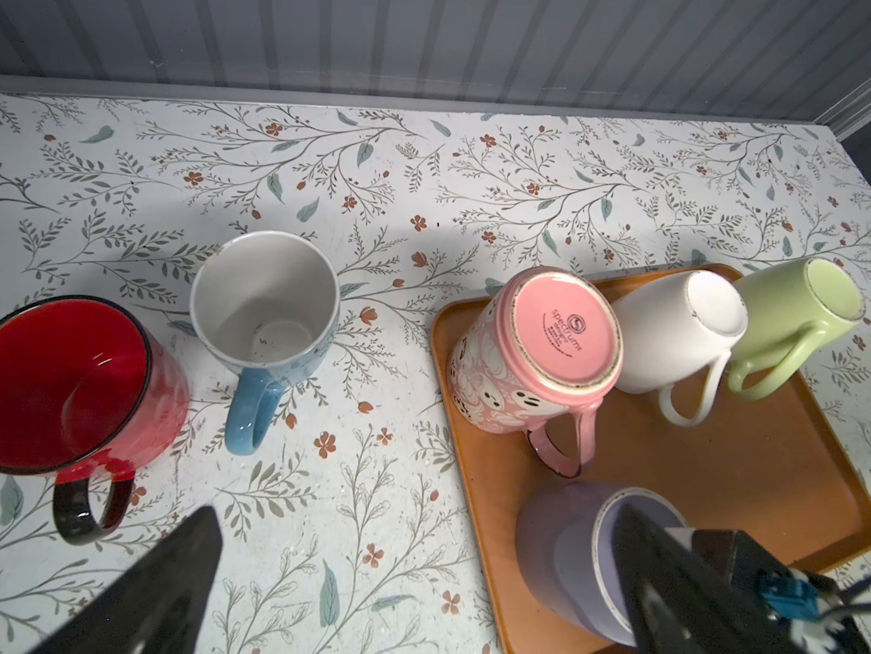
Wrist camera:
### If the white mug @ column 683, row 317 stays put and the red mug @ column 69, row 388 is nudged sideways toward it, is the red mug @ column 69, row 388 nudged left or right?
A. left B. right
B

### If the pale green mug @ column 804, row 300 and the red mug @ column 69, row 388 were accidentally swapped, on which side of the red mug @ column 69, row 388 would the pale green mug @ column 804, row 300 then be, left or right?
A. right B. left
B

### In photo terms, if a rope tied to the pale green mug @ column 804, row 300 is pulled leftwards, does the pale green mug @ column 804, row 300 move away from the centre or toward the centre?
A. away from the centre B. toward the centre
B

